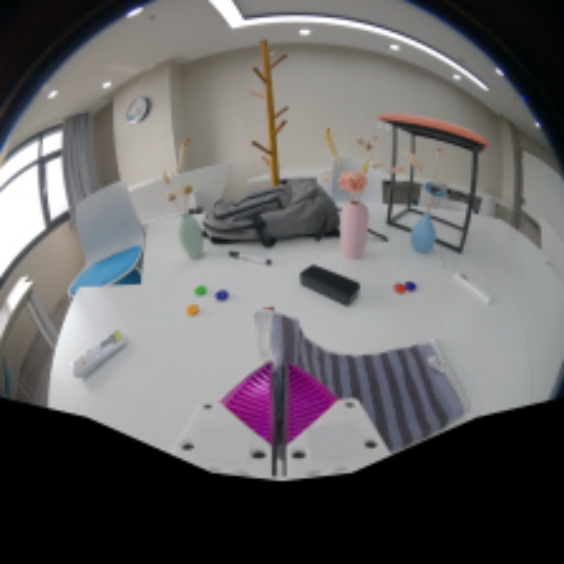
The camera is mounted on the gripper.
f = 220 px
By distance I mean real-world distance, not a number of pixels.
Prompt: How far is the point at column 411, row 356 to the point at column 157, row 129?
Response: 2858 mm

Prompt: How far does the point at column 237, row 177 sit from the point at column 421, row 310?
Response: I'd say 2648 mm.

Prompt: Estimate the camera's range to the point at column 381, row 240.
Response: About 698 mm from the camera.

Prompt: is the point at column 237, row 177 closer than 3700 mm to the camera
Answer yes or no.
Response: Yes

